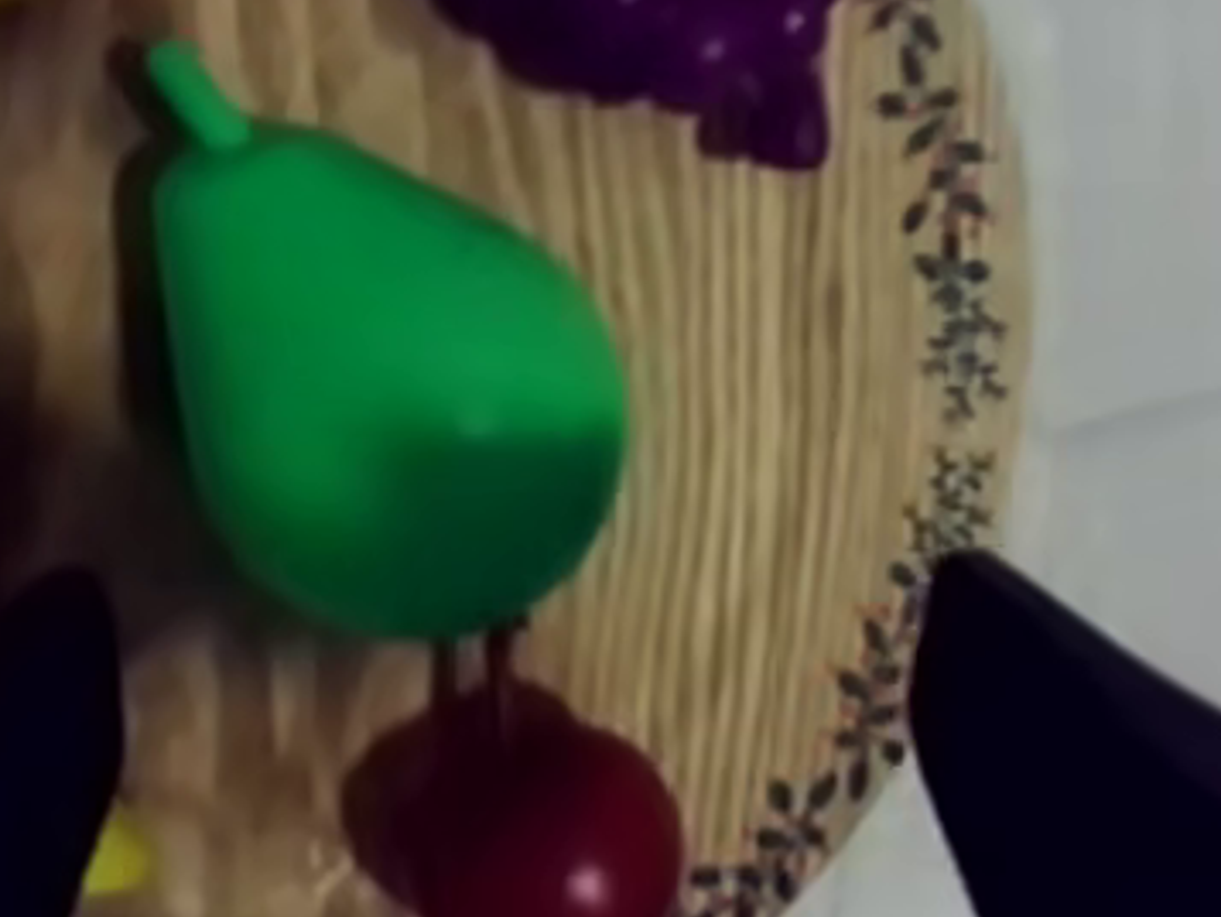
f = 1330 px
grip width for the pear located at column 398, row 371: 7.1 cm.
